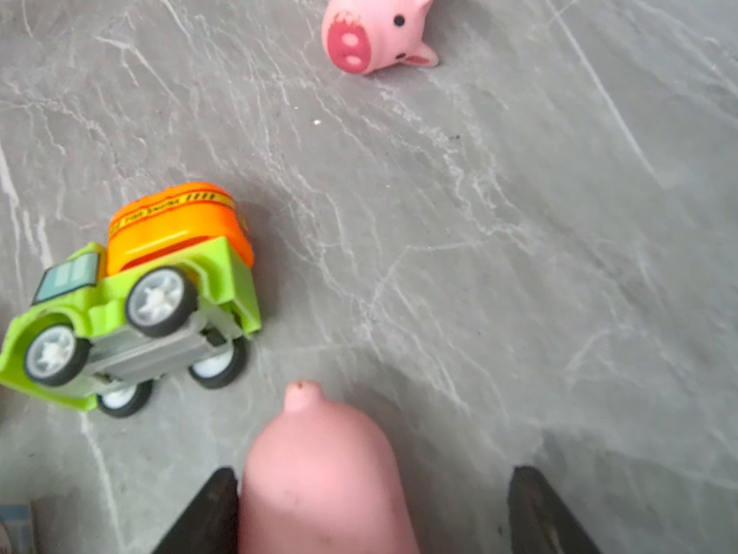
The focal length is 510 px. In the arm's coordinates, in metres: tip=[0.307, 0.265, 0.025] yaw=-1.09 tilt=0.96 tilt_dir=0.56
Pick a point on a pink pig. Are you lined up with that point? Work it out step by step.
Pink pig: at (325, 519)
Spot straight below the gripper: (379, 496)
Gap right in the picture ~ -0.007 m
Gap up in the picture ~ -0.003 m
Picture right, in the arm's axes = (cos(yaw), sin(yaw)) = (cos(-1.09), sin(-1.09)) = (0.462, -0.887)
Picture up, in the arm's axes = (-sin(yaw), cos(yaw)) = (0.887, 0.462)
Move = gap right * picture right + gap up * picture up = -0.007 * (0.462, -0.887) + (-0.003) * (0.887, 0.462) = (-0.006, 0.005) m
Goal = tip + move = (0.307, 0.265) + (-0.006, 0.005) = (0.301, 0.270) m
Length of the move = sqrt((-0.006)**2 + 0.005**2) = 0.008 m
Lined up (within 0.02 m)? 0.008 < 0.02, so yes
